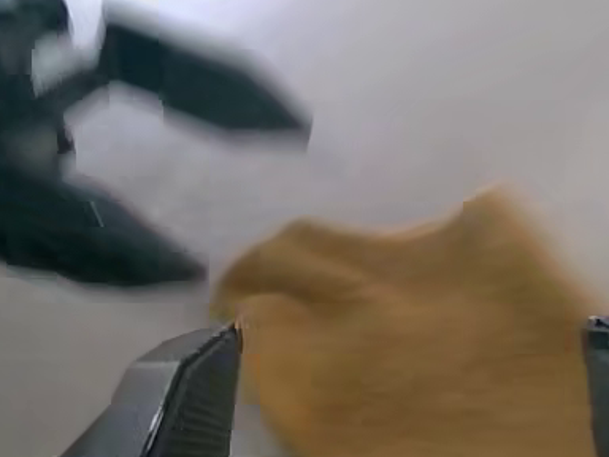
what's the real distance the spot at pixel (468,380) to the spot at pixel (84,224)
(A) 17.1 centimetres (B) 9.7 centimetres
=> B
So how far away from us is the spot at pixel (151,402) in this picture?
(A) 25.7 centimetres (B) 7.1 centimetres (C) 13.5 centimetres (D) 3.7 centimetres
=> B
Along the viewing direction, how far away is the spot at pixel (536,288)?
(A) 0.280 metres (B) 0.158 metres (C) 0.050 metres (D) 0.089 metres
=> B
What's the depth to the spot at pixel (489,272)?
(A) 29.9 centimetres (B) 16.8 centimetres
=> B
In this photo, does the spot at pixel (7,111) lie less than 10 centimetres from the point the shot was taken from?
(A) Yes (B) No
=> B
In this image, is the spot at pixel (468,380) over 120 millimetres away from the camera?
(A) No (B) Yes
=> B
